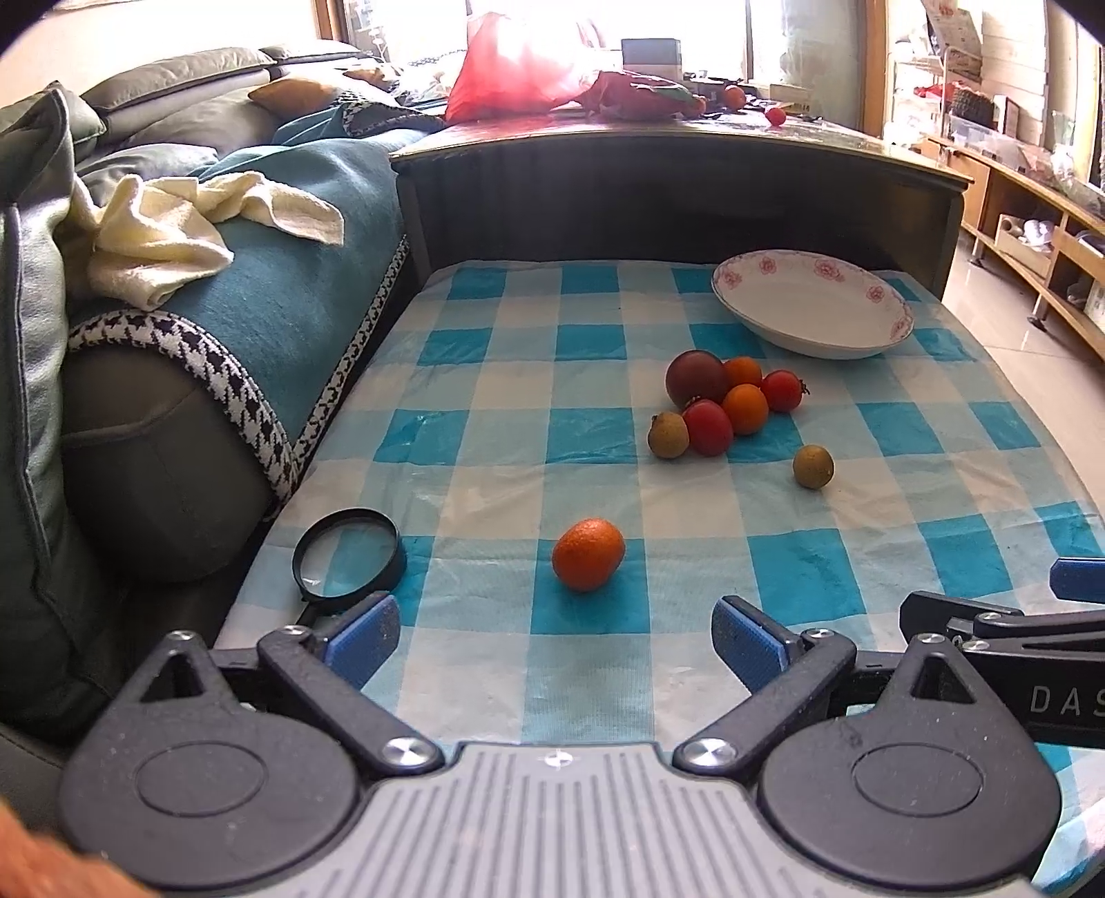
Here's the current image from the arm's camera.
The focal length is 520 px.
[request] Using clock directions with 12 straight ahead, is the flowered plate at (x=811, y=304) nearer 3 o'clock or 9 o'clock for someone behind the camera facing the same way?
[reply] 3 o'clock
[request] Because of the flowered plate at (x=811, y=304), which side of the frame is the safe lane, left or right?
[reply] left
